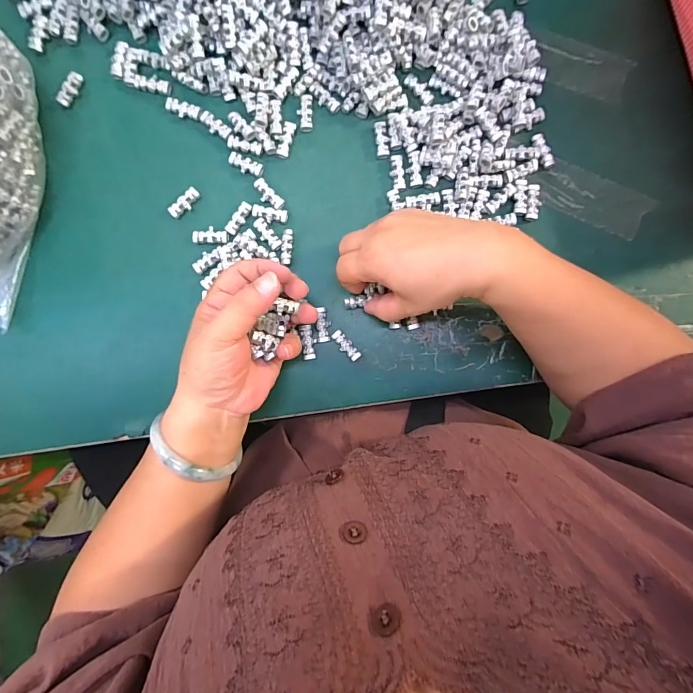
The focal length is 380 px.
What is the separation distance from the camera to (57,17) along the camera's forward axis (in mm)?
331

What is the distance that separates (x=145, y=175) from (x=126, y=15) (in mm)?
135

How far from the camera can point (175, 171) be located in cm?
33.3

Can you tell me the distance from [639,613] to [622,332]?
0.540ft

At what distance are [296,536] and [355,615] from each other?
0.050 metres

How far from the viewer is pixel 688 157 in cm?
33.7

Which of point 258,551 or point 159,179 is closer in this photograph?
point 258,551

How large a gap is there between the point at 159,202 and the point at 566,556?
38.1cm

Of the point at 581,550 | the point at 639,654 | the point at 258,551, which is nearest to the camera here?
the point at 639,654

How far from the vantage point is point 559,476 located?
21.5cm

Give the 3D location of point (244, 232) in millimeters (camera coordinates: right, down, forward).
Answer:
(-87, -98, 326)

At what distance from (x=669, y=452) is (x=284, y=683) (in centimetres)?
23.6

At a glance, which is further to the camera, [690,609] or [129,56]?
[129,56]

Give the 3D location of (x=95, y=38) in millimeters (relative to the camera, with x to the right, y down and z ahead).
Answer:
(-221, -271, 333)

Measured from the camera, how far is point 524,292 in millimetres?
248

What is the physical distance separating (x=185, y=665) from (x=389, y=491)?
12.6 cm

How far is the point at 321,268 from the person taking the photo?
33.4 centimetres

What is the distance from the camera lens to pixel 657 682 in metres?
0.142

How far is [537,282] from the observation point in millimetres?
248

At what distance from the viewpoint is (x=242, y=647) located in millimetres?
169

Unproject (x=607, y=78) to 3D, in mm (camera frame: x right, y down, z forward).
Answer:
(232, -239, 337)

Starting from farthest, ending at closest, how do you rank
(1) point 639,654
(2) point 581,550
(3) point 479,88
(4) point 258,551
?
(3) point 479,88 > (4) point 258,551 > (2) point 581,550 > (1) point 639,654

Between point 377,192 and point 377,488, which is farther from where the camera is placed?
point 377,192
